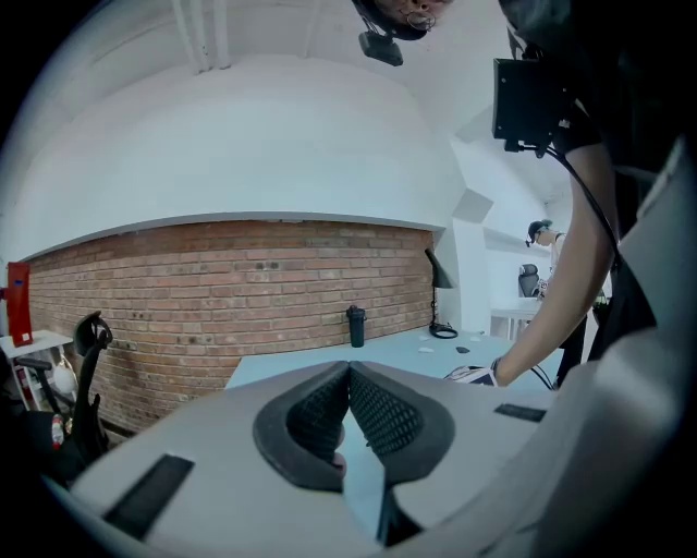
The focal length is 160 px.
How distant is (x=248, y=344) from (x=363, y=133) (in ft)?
4.438

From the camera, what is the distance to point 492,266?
1.446 m

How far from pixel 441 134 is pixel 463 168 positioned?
360mm

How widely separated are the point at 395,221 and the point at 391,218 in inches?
1.99

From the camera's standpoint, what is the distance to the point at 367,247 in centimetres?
92.5

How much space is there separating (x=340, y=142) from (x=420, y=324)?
1226 millimetres

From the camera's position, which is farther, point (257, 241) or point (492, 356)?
point (257, 241)

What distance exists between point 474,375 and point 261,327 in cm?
81.5

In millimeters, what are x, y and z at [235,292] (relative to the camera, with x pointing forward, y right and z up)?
(691, -536, -75)

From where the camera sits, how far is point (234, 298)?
0.689m

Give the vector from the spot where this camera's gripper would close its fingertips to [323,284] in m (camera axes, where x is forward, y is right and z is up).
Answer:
(0.723, -0.133, 0.012)

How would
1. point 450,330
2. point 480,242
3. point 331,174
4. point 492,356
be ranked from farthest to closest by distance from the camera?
point 480,242
point 450,330
point 331,174
point 492,356

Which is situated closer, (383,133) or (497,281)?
(383,133)

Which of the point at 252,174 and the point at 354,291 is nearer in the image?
the point at 252,174

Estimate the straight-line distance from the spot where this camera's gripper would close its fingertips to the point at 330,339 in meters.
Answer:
0.777

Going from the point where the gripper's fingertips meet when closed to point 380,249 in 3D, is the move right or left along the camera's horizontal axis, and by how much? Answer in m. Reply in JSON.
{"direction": "right", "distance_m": 0.183}

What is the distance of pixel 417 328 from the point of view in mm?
1002

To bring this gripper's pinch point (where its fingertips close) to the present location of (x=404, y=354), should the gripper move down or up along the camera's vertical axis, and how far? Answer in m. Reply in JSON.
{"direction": "down", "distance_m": 0.293}

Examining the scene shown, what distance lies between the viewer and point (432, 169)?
99.0 cm

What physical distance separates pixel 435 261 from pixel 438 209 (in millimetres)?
371

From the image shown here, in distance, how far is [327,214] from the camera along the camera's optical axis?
0.739 meters

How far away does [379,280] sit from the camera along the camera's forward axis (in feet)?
3.083

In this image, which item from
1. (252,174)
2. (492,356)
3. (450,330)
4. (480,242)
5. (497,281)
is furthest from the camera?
(497,281)

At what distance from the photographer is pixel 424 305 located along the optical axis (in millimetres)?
1044

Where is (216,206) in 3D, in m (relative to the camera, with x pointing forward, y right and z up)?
(0.563, -0.570, 0.304)

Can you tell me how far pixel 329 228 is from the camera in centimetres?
85.8

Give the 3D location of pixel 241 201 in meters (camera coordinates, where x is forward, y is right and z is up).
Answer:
(0.600, -0.463, 0.329)
